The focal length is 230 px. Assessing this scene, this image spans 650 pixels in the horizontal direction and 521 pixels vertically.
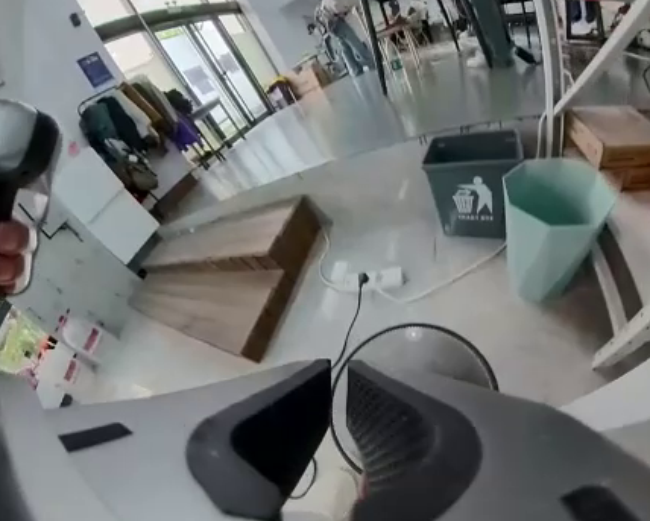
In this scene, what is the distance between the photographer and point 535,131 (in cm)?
45.5

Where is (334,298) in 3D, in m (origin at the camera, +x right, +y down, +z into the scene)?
(0.034, 0.133, 0.795)

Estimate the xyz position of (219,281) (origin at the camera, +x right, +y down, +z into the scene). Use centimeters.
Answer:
(-50.8, 10.5, 105.8)

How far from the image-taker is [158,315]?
1183mm

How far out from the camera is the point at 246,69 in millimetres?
3753

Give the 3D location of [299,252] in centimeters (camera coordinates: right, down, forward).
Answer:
(-10.8, -3.2, 98.1)

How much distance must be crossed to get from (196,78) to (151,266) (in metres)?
3.47

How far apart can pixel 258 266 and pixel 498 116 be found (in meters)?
1.01

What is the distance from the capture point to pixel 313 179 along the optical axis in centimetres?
93.0

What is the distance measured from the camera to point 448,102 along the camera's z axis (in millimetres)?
732

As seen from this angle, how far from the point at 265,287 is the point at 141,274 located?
6.054 ft

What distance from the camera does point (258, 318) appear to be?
2.534ft

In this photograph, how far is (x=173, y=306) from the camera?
1153mm

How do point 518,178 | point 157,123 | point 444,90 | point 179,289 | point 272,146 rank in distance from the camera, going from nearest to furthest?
1. point 518,178
2. point 444,90
3. point 179,289
4. point 272,146
5. point 157,123

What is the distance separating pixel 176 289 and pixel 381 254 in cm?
121.1

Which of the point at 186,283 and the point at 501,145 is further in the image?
the point at 186,283

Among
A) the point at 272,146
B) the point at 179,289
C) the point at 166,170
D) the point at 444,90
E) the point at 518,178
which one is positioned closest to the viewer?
the point at 518,178

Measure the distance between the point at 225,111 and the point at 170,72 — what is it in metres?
1.14

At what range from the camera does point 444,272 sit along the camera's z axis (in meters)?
0.65

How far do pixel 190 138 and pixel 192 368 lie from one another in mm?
2769

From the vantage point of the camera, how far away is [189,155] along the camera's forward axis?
2706 mm

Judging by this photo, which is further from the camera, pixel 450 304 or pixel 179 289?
pixel 179 289
